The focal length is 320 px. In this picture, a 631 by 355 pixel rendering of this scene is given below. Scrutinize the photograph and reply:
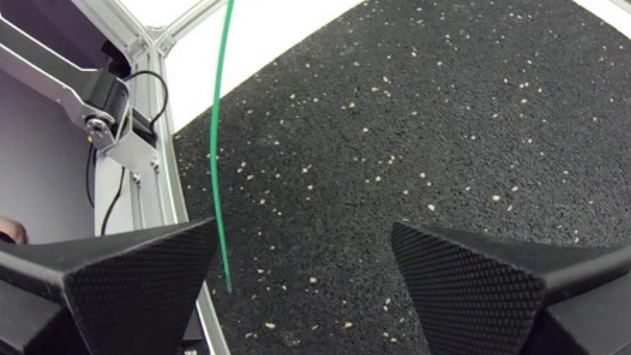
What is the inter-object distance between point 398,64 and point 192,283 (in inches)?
13.18

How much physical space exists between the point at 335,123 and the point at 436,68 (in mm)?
133

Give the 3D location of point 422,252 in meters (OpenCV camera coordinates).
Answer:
(0.034, 0.025, 0.098)

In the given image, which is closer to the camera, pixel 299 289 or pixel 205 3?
pixel 299 289

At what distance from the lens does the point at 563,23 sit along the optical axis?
0.278 m

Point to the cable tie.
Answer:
(216,106)

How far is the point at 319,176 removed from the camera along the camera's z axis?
1.084ft

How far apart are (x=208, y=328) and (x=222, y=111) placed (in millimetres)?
298

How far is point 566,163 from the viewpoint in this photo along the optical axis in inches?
8.95

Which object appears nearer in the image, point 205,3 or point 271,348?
point 271,348

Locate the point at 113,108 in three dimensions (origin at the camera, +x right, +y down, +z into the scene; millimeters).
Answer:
(-264, -84, 353)

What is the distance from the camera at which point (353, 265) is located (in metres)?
0.276

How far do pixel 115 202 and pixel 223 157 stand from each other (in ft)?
0.840

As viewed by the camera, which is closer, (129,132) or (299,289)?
(299,289)

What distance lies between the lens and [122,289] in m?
0.063

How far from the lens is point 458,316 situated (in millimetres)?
76

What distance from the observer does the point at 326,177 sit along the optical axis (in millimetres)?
327

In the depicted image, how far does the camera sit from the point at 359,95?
356 millimetres
